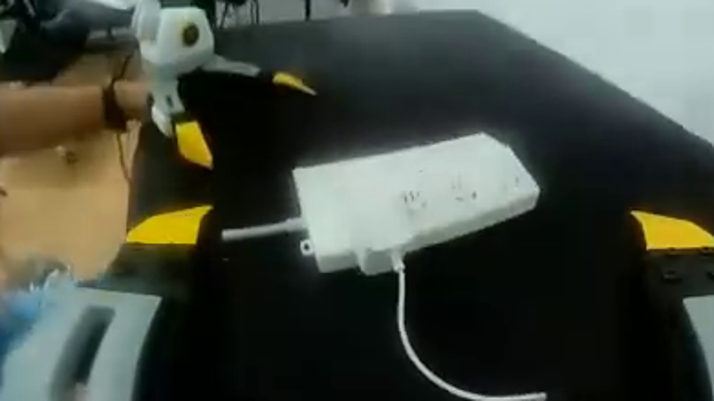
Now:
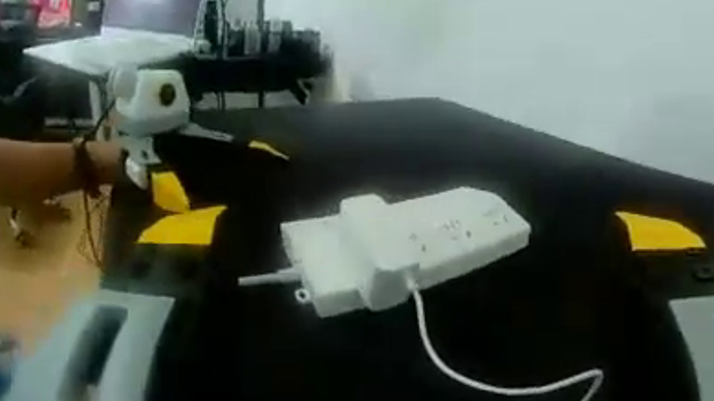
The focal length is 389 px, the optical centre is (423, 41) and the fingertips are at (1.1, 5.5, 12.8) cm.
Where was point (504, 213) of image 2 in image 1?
[515, 173]
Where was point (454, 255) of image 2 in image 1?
[455, 219]
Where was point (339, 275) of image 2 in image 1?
[338, 232]
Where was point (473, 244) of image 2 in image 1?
[477, 207]
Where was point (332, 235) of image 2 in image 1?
[334, 190]
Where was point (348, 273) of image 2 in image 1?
[345, 232]
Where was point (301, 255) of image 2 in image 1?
[306, 206]
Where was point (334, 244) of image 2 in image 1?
[335, 199]
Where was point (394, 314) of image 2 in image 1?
[388, 279]
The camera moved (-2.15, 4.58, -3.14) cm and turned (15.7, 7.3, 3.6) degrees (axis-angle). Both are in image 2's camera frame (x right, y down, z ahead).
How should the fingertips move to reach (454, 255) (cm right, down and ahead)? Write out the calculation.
In image 1: (455, 219)
Lens distortion: too large to triangulate
Depth by eye: about 27.2 cm
Right of the camera: about 2.5 cm
Down from the camera: about 16.8 cm
Offset = (right, down, depth) - fingertips = (2.5, 16.8, 27.2) - (1.1, 5.5, 12.8) = (1.4, 11.3, 14.4) cm
If I closed now, would that point be between the fingertips? no
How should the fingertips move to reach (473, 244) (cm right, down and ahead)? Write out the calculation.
In image 1: (477, 207)
Lens distortion: too large to triangulate
Depth by eye: about 28.7 cm
Right of the camera: about 4.1 cm
Down from the camera: about 16.7 cm
Offset = (right, down, depth) - fingertips = (4.1, 16.7, 28.7) - (1.1, 5.5, 12.8) = (3.0, 11.2, 15.9) cm
If I closed now, would that point be between the fingertips? no
